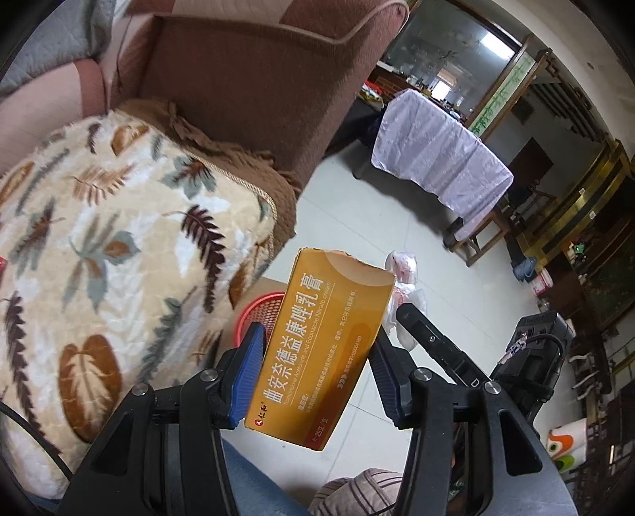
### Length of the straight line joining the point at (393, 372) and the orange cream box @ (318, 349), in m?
~0.035 metres

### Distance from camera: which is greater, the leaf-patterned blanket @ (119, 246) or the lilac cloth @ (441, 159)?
the lilac cloth

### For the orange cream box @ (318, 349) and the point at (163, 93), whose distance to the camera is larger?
the point at (163, 93)

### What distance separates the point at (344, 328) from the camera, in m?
~0.100 metres

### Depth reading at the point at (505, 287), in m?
~1.851 metres

